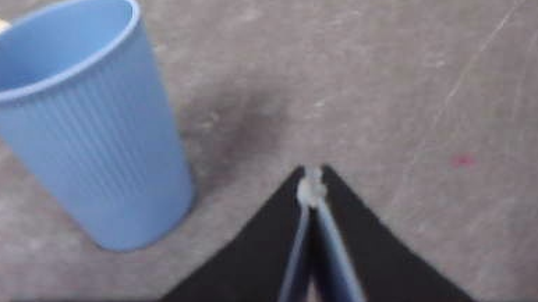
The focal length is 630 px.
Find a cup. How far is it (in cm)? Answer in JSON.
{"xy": [87, 118], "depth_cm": 26.1}
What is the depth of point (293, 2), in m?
0.482
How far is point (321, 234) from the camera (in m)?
0.108
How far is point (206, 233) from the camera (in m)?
0.304
